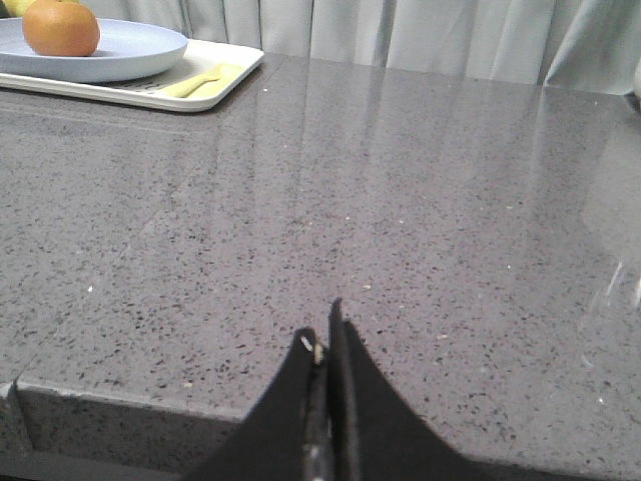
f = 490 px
Input: Range to the spot at pixel (348,229)? Round it. Spell it out.
Output: Thirty centimetres.
Input: For the spot at pixel (292,295) and the spot at pixel (573,432), how much farther from the camera is the first? Round it. Spell it out.
Output: Six centimetres.
Input: How far back is the spot at pixel (376,174) relative to the spot at pixel (82,244), as seen by the camera? Round it. Spell it out.
Output: Twelve centimetres.
Input: Depth check: is the spot at pixel (448,31) in front of the spot at pixel (361,184) from the camera's point of view? (Y/N)
Output: N.
Input: If you measured straight from the spot at pixel (361,184) to the spot at pixel (292,295) with a ruler, what would you get? Round it. Spell it out.
Output: Fourteen centimetres.
Input: Please estimate how far the spot at pixel (448,31) lies from the spot at pixel (376,174). Round it. Spell it out.
Output: Forty-two centimetres.
